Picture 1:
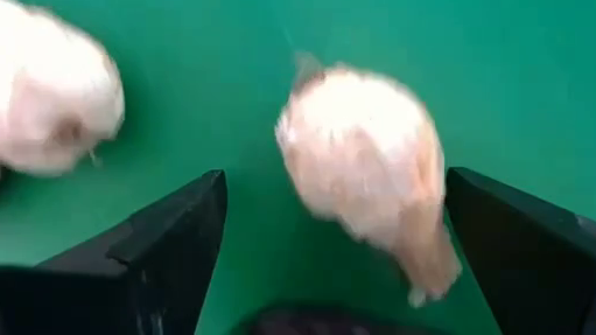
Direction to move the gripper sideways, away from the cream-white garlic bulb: right.
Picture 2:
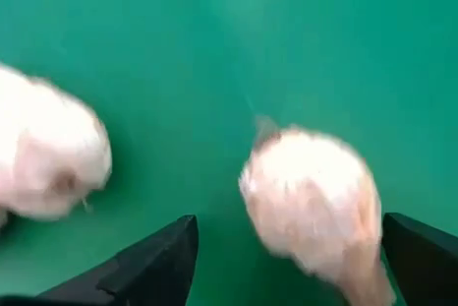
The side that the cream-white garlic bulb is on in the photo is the left.
